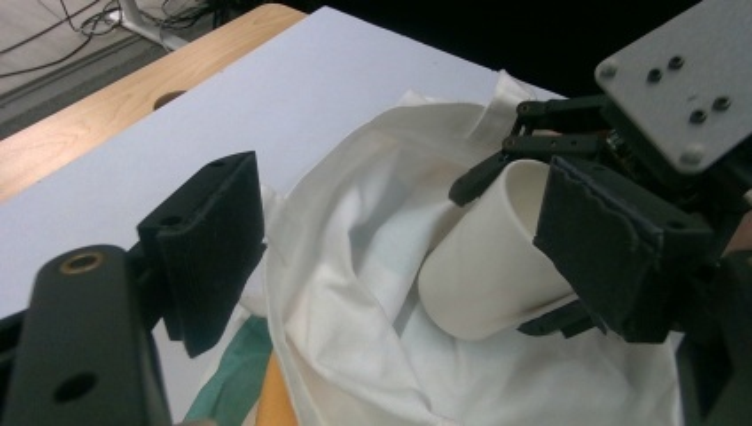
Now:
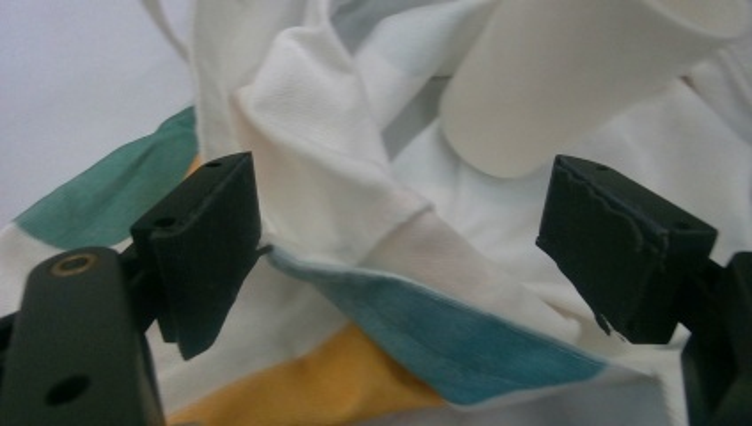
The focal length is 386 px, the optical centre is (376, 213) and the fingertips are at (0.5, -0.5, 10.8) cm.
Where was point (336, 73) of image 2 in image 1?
[362, 307]
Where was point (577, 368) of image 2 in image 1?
out of view
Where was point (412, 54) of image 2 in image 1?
[406, 261]
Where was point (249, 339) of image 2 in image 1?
out of view
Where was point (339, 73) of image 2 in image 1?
[365, 307]
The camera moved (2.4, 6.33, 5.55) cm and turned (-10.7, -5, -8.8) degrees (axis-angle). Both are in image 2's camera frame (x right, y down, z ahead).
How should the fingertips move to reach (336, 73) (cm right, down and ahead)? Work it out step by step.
In image 1: (362, 307)
Lens distortion: small
With the camera's turn undone = (362, 307) rotated by (10.7, 5, 8.8) degrees = (387, 233)
Shift in y = 233 - 73 = 160 px
Pixels from centre = 233 - 213 = 20 px
Depth = (focal length * move down - pixels from centre * move ahead) / shift = (386 * 6.33 - 20 * 5.55) / 160 = (2443.38 - 111) / 160 = 2332.38 / 160 = 14.6 cm
Right of the camera = (x - centre x) * depth / focal length = (336 - 376) * 14.6 / 386 = -1.5 cm
Down from the camera = (y - centre y) * depth / focal length = (73 - 213) * 14.6 / 386 = -5.3 cm
From the fingertips = (right, down, depth) - fingertips = (-1.5, -5.3, 14.6) - (0.5, -0.5, 10.8) = (-2.0, -4.8, 3.8) cm
Would closing now pinch that exact spot? no
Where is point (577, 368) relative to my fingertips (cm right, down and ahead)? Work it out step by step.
In image 1: out of view, so can't triangulate
Depth by eye: about 10.6 cm
Right of the camera = (x - centre x) * depth / focal length = (577 - 376) * 10.6 / 386 = 5.5 cm
Down from the camera = (y - centre y) * depth / focal length = (368 - 213) * 10.6 / 386 = 4.3 cm
From the fingertips = (right, down, depth) - fingertips = (5.5, 4.3, 10.6) - (0.5, -0.5, 10.8) = (5.0, 4.8, -0.2) cm
Would closing now pinch that exact spot? no
